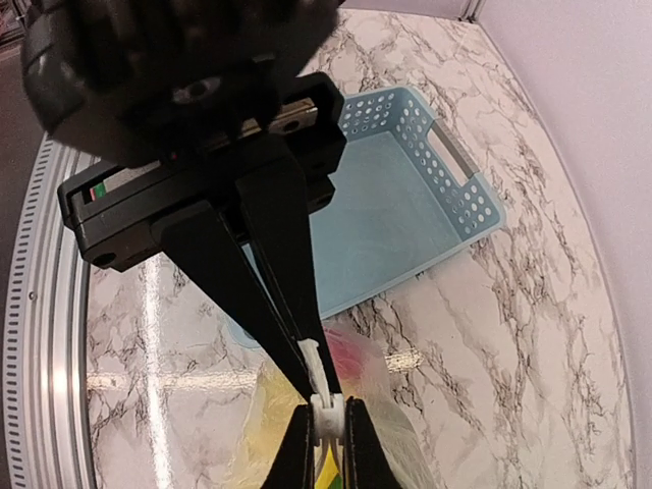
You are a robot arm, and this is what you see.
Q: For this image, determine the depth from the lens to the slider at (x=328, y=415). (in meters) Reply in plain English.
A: The depth of the slider at (x=328, y=415) is 0.089 m.
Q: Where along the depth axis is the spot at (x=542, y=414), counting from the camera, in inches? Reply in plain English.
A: The distance from the camera to the spot at (x=542, y=414) is 13.1 in.
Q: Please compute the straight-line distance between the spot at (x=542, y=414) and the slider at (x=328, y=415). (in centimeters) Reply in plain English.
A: The Euclidean distance from the spot at (x=542, y=414) to the slider at (x=328, y=415) measures 40.0 cm.
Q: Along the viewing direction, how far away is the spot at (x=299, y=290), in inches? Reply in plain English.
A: The spot at (x=299, y=290) appears at a camera distance of 4.0 in.
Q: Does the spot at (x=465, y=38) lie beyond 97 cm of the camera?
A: no
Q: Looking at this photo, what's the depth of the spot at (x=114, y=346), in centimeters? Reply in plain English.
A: The depth of the spot at (x=114, y=346) is 32.6 cm.
